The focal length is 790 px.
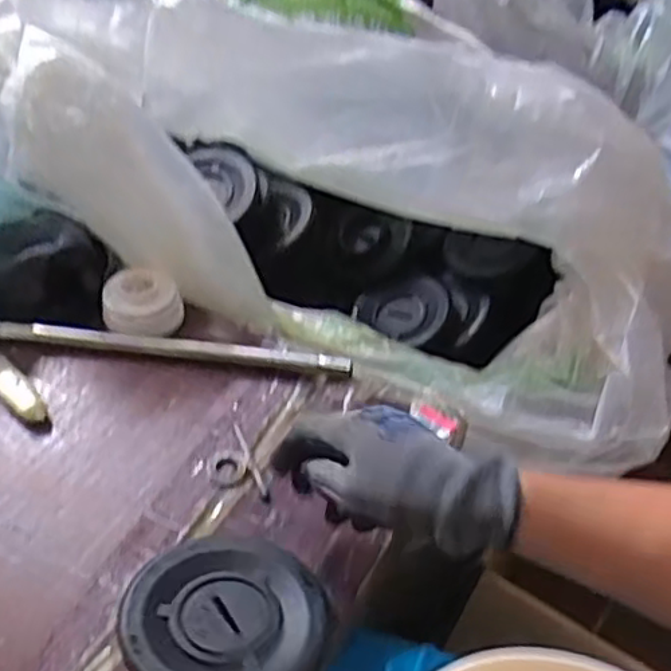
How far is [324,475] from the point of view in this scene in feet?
1.576

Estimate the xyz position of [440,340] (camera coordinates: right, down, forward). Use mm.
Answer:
(127, 12, 974)

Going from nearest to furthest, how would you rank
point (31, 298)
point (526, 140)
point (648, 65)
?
point (31, 298) → point (526, 140) → point (648, 65)

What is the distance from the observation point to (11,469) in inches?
23.31

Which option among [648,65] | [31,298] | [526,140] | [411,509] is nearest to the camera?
[411,509]

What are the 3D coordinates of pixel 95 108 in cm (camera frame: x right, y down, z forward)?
(-19.0, -17.3, 67.5)

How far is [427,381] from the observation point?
0.696 metres

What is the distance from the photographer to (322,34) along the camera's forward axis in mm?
751

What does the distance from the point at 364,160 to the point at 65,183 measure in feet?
0.883

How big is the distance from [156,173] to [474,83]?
299mm

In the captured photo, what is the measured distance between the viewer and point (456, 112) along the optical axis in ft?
2.521

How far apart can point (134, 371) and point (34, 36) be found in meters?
0.269

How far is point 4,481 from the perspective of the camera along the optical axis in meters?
0.583

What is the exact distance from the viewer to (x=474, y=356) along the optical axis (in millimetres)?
967

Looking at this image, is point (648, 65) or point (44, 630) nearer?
point (44, 630)

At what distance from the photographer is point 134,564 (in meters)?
0.529

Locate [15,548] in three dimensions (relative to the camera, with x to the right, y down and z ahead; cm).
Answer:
(-22.4, 15.0, 53.8)

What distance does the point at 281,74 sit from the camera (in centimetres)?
78.0

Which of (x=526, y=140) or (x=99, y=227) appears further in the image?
(x=526, y=140)

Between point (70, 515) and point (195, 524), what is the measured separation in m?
0.091

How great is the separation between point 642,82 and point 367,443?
4.721 ft

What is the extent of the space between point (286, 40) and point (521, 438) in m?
0.405

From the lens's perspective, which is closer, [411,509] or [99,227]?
[411,509]
